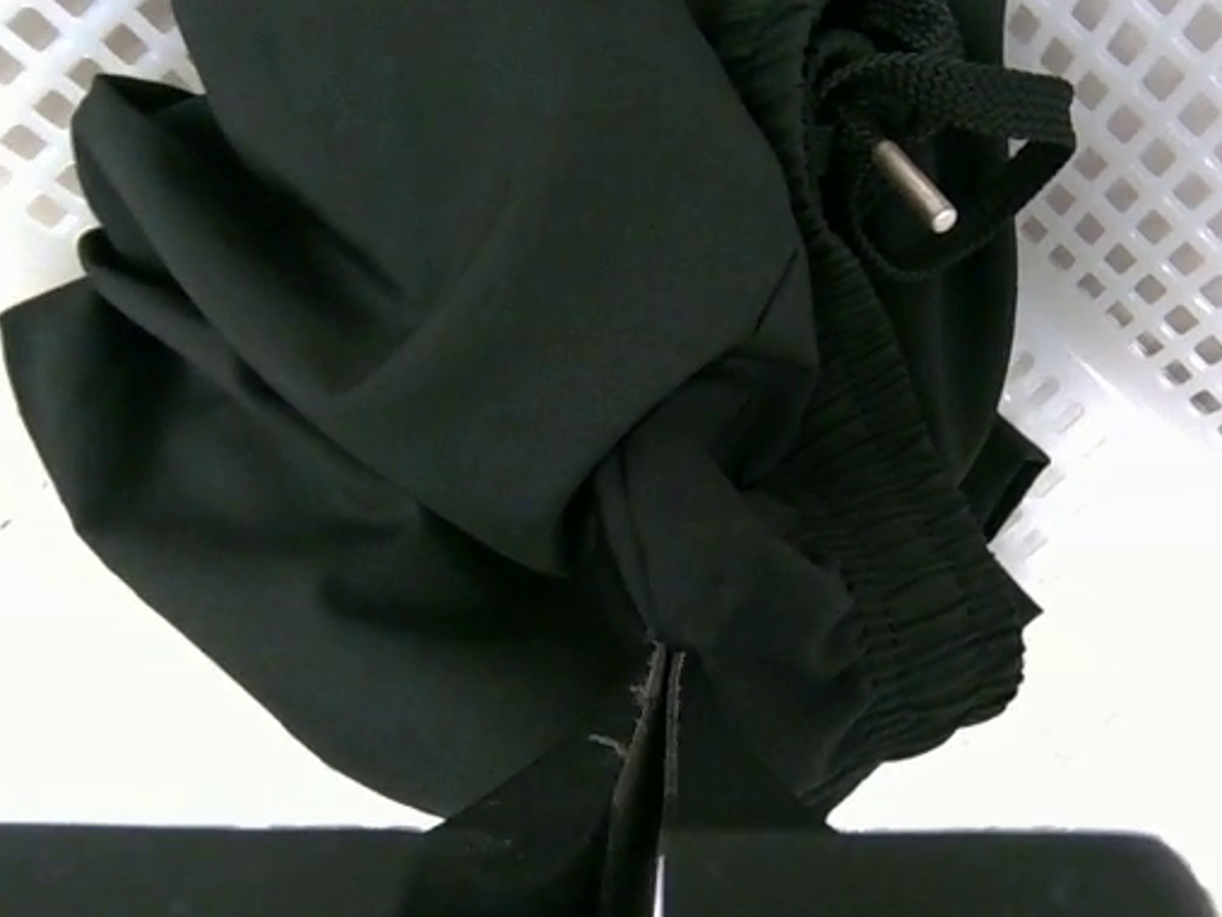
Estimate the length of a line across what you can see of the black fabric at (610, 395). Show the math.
Physical span: about 20.9 cm
Edges: (18, 395), (997, 395)
Apparent span = 997 - 18 = 979 px
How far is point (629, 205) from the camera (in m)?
0.138
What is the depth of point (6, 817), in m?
0.281
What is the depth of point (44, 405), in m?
0.196
